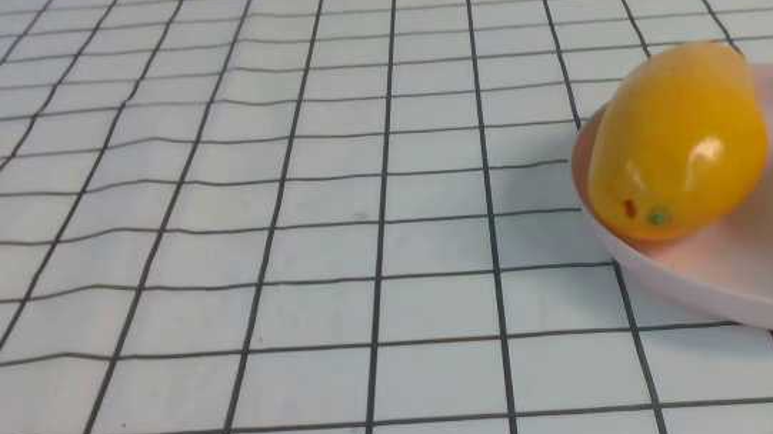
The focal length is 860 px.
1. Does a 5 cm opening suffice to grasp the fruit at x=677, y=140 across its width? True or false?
false
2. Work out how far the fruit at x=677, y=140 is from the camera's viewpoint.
Its depth is about 30.6 cm.
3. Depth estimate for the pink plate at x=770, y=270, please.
Depth: 33.5 cm.
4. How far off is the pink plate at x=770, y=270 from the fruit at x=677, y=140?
~6.8 cm
